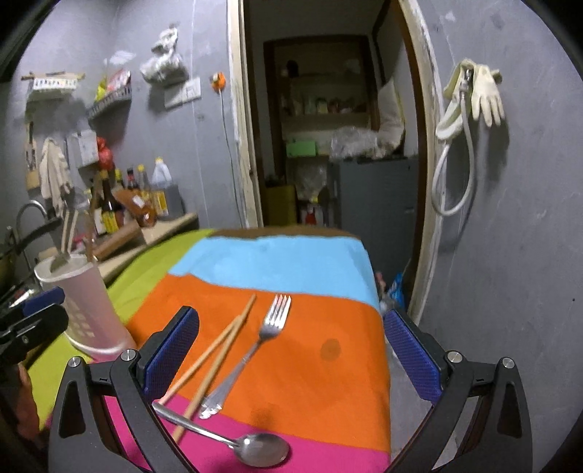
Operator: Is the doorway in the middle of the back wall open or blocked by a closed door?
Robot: The doorway is open, showing shelves beyond it.
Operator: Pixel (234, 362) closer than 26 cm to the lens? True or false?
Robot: true
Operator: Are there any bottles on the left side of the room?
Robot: Yes, several
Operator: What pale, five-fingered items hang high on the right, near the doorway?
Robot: Gloves
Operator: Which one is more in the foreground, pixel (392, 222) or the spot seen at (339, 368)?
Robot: spot seen at (339, 368)
